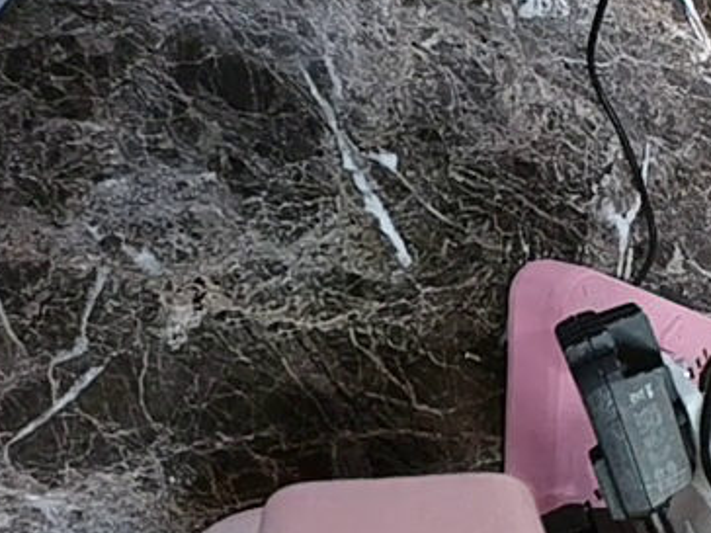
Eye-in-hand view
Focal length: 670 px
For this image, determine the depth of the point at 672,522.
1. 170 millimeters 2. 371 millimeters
1.
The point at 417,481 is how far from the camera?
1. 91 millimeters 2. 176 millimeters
1.
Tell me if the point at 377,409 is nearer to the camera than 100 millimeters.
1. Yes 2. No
2.
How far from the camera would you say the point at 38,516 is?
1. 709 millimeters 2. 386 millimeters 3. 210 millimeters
3.
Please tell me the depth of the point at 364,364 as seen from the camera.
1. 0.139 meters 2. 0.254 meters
2.
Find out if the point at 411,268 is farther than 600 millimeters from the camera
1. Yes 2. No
2.
